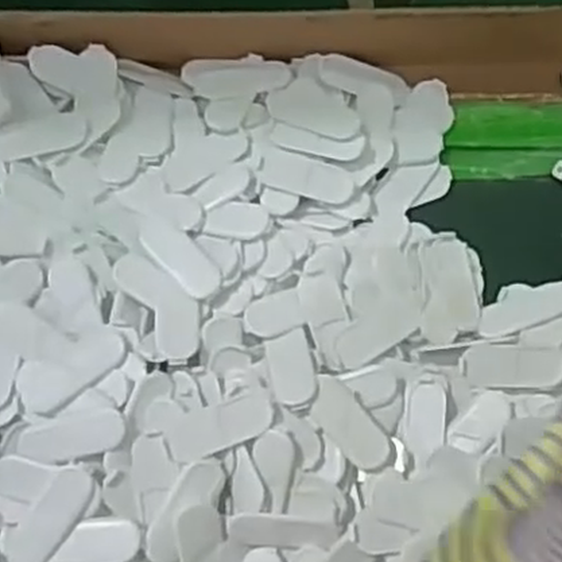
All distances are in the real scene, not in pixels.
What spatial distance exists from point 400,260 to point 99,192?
0.152 meters

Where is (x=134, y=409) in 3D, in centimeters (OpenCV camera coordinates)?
(-6.3, 5.6, 40.5)

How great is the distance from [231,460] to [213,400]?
0.089ft

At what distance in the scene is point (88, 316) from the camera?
0.421 meters

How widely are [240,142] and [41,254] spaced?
0.361ft

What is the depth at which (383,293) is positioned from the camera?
0.424 meters

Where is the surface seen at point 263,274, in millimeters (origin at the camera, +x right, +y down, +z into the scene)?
(-7, -3, 426)

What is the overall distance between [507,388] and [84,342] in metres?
0.193

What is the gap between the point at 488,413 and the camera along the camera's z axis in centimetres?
39.9

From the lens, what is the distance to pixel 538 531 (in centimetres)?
24.4

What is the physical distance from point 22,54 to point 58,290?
131mm

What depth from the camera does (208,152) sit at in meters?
0.453

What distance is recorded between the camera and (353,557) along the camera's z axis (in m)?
0.386

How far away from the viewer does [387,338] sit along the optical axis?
1.375ft

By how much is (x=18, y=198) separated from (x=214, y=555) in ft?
0.629

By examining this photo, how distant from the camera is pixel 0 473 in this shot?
16.02 inches

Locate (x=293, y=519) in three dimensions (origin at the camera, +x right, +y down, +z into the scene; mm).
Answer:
(6, 104, 393)

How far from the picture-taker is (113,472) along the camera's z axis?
0.398 metres
